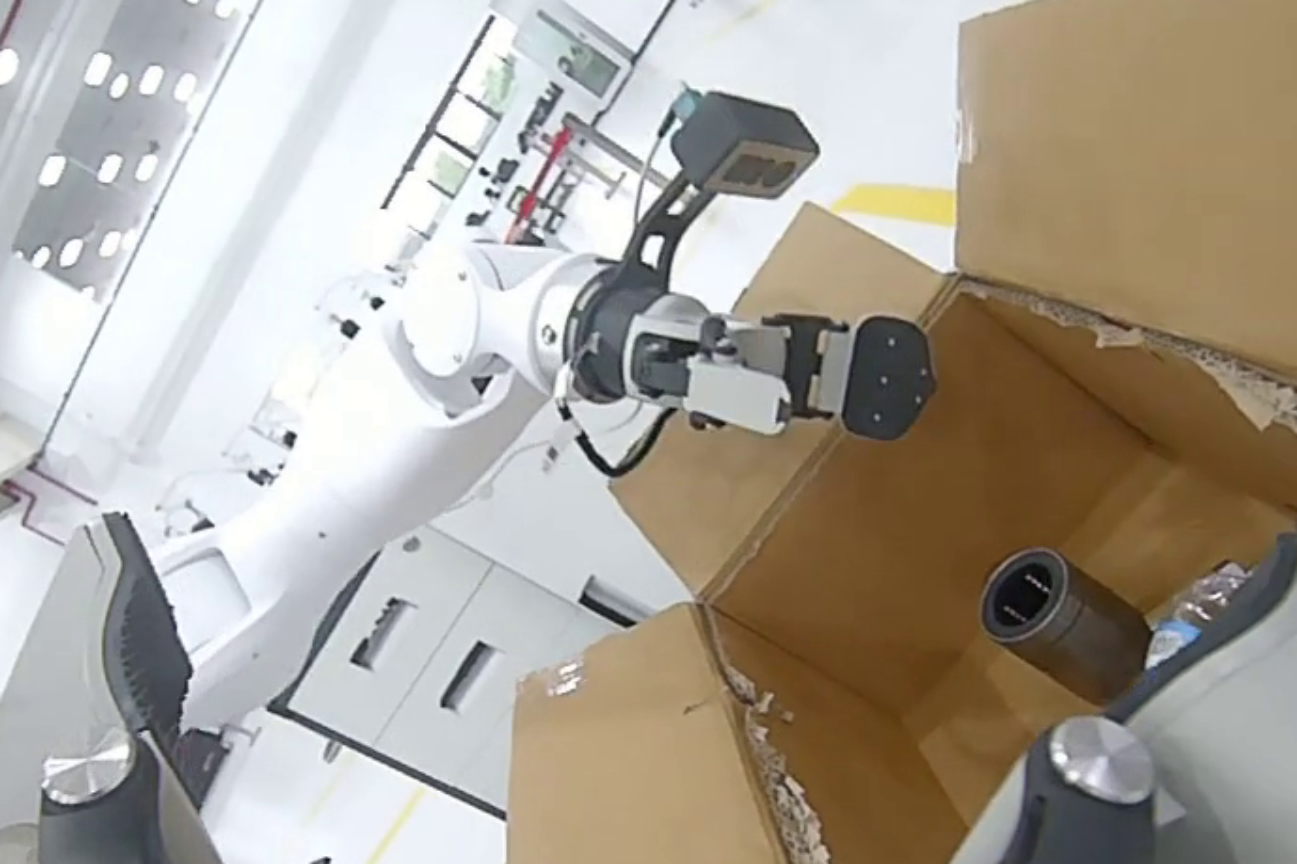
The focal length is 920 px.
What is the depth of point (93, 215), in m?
5.717
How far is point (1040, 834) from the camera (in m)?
0.070
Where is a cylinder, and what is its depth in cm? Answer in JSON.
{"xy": [1053, 614], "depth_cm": 41.5}
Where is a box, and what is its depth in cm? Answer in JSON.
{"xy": [1280, 96], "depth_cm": 23.9}
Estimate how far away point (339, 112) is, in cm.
561.1
